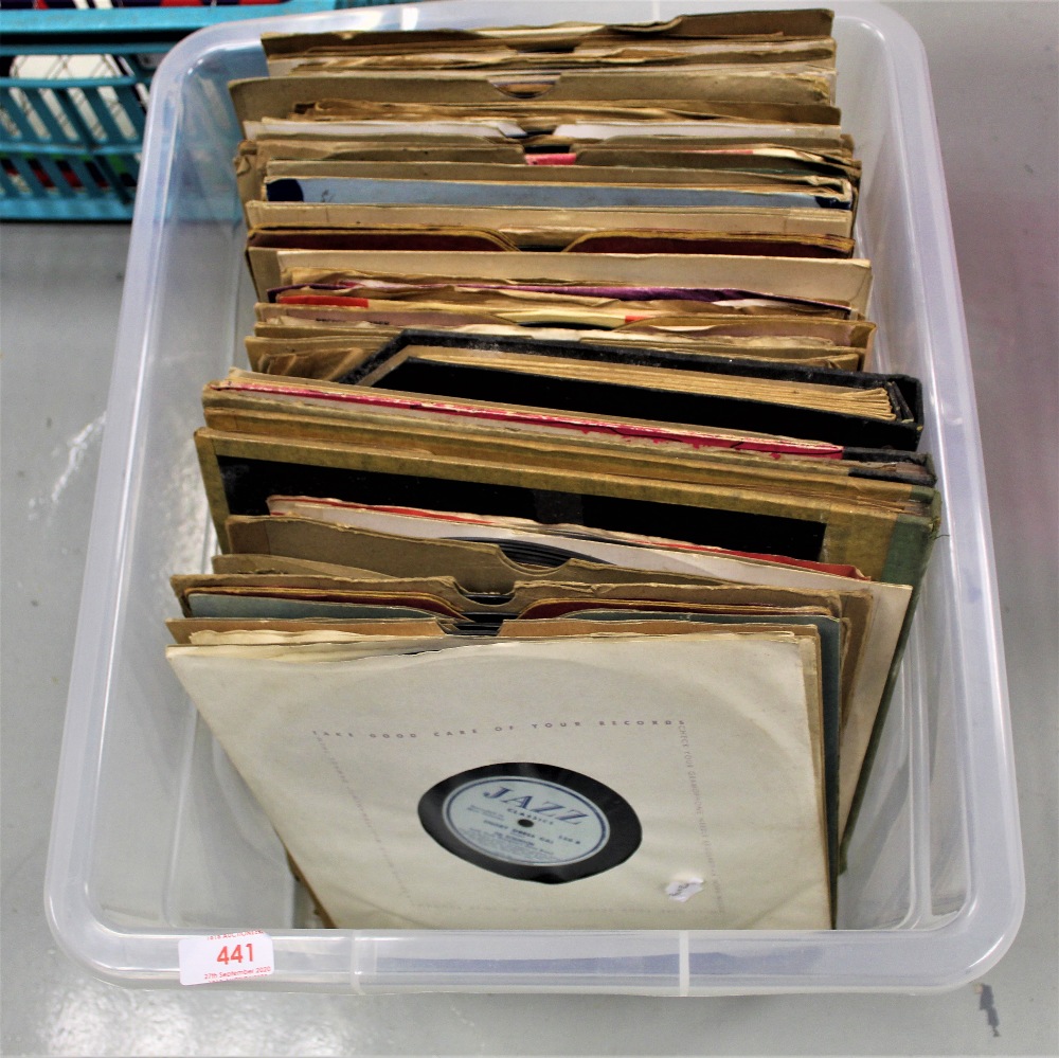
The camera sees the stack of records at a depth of 32.6 inches.
